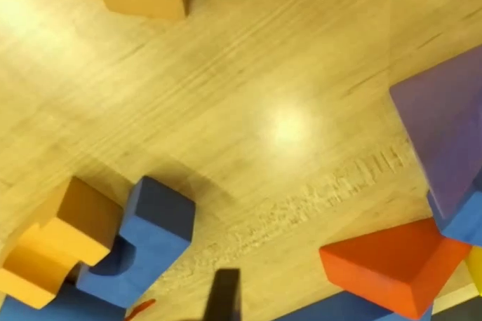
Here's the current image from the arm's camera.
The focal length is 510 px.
**Looking at this picture, how long is the yellow block at column 65, row 236?**
About 3.3 inches.

**For my lab report, what is the width of the yellow block at column 65, row 236?**
Roughly 1.5 inches.

